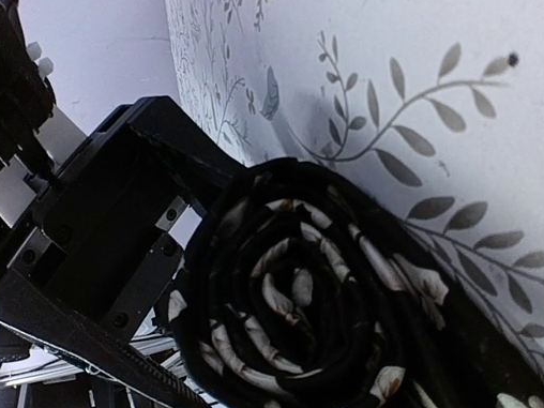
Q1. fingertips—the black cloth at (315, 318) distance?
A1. 1.3 in

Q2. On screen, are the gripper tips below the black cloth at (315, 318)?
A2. yes

